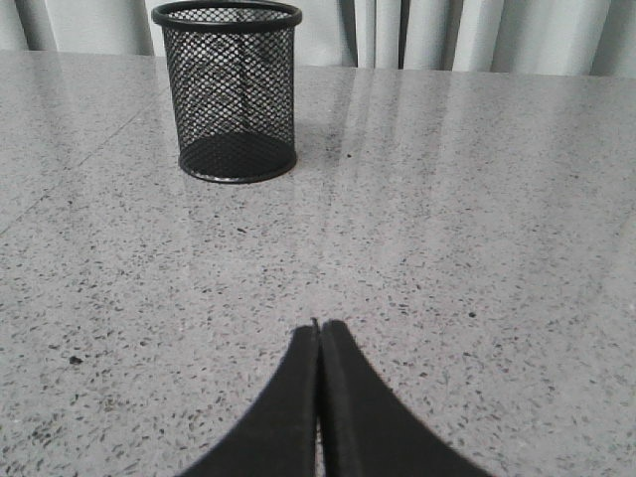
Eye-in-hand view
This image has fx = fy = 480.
- I'd like the distance from the camera to the point at <458, 155>. In centimeters, please.
- 36.1 centimeters
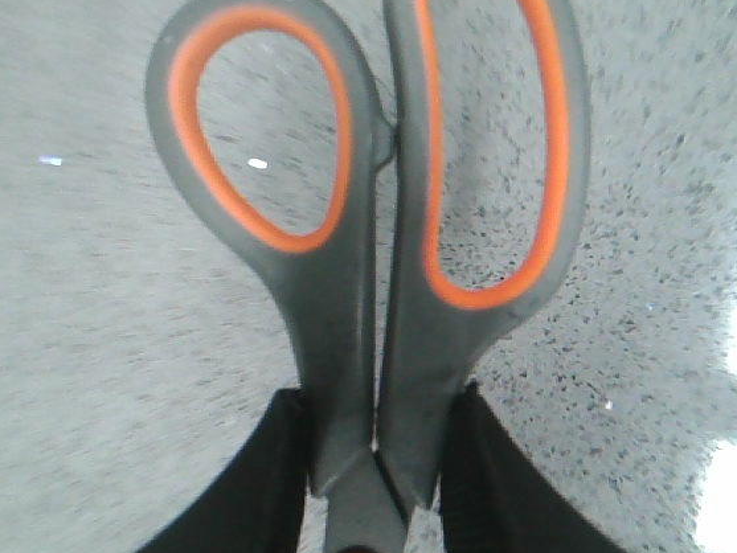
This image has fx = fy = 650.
- I'd like the distance from the camera to the point at <304, 36>. In centimeters, please.
- 10.5 centimeters
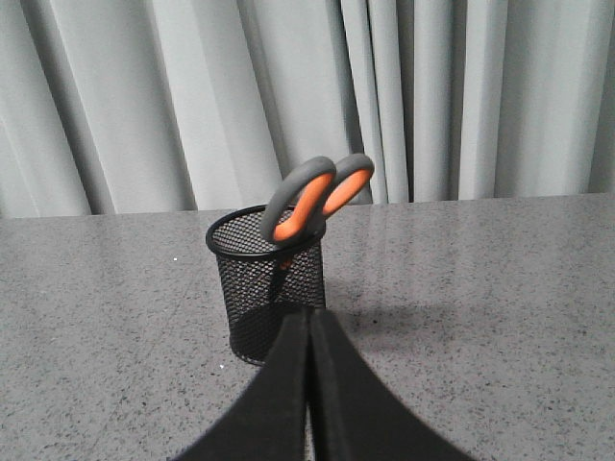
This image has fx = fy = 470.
- I'd like the distance from the camera to the point at <11, 121>. In centimeters, please.
- 62.0 centimeters
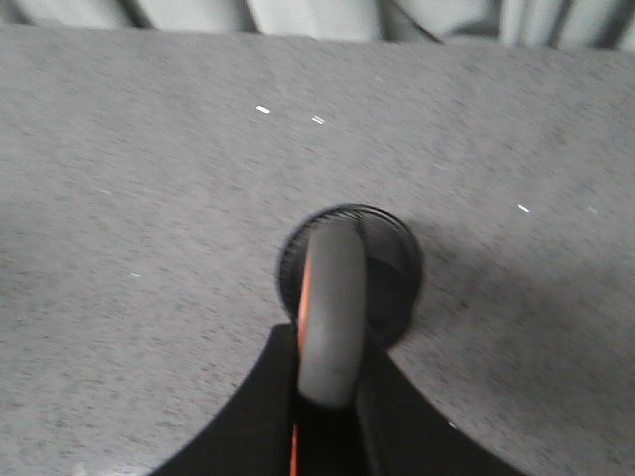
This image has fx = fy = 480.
- I'd like the distance from the camera to the point at <57, 59>. In centimeters, please.
- 54.0 centimeters
